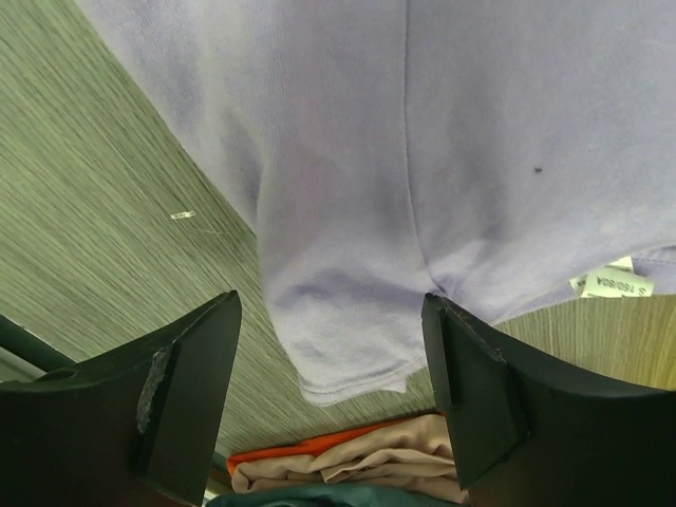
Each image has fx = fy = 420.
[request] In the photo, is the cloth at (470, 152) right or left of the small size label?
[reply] Left.
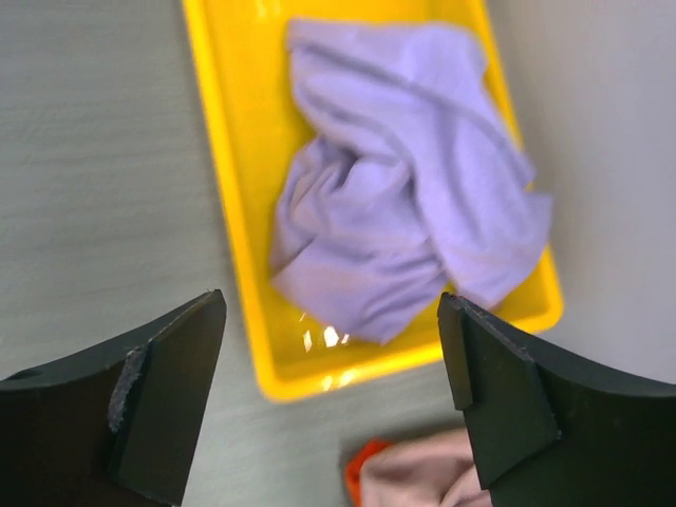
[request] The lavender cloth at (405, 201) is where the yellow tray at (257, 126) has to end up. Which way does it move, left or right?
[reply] Right.
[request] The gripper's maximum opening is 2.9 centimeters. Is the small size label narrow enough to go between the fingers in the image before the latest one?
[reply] Yes.
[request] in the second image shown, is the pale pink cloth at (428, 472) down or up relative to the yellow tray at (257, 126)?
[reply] Down.
